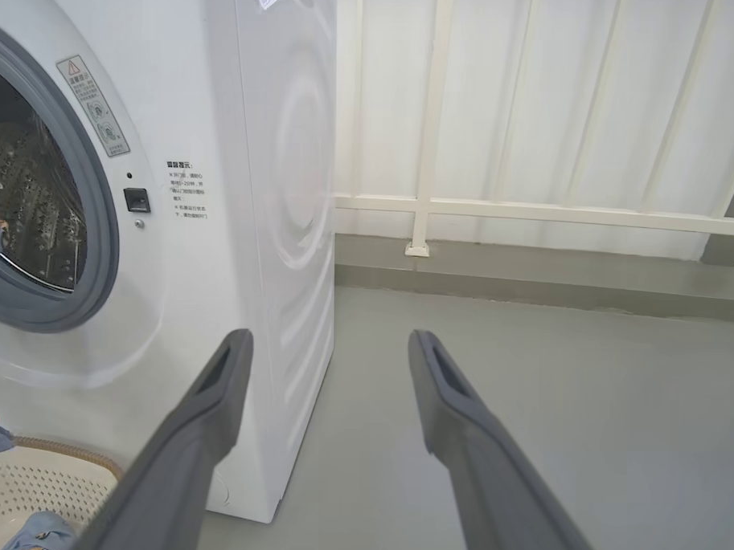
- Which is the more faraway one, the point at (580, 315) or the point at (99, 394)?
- the point at (580, 315)
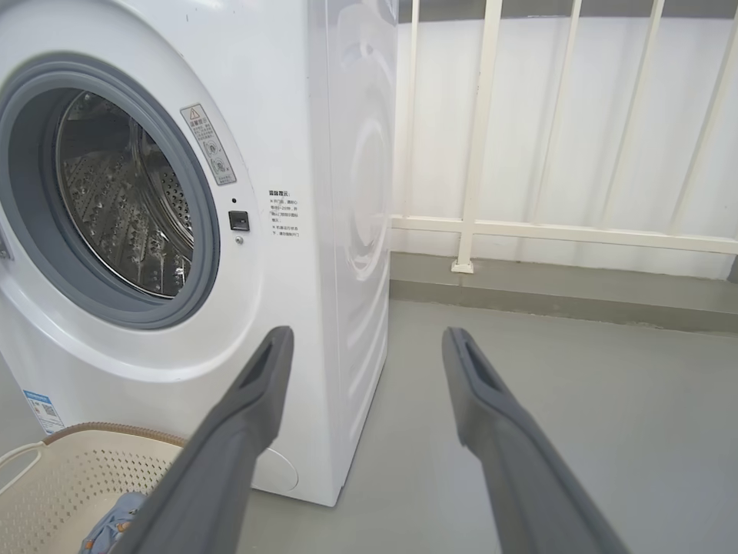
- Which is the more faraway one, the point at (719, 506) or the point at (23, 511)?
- the point at (719, 506)
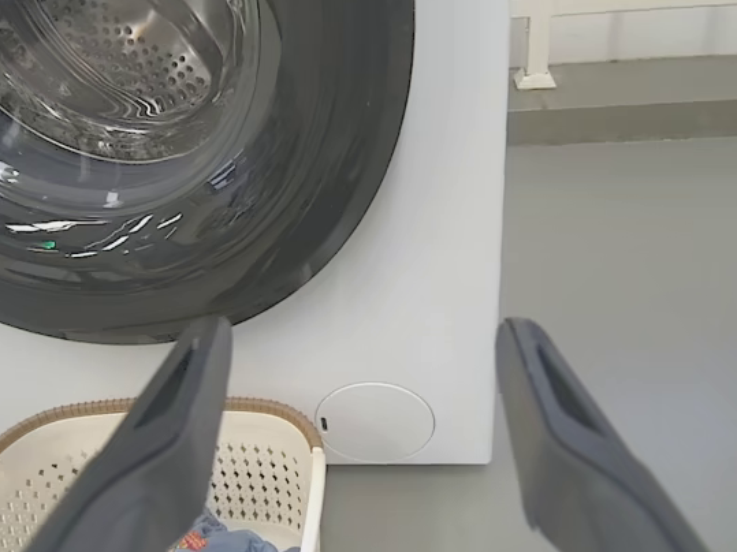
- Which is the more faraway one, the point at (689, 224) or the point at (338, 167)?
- the point at (689, 224)
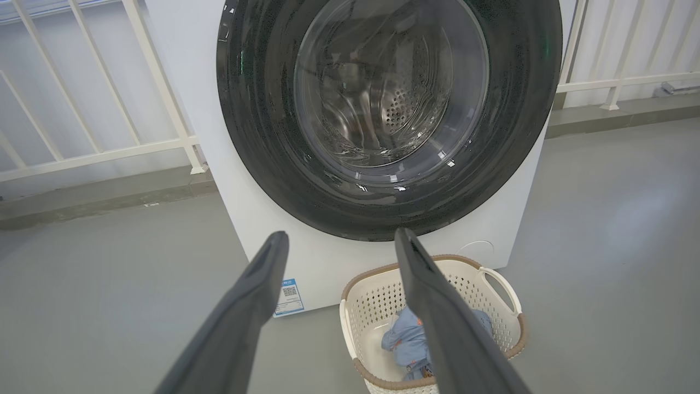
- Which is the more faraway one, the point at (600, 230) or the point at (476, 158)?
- the point at (600, 230)
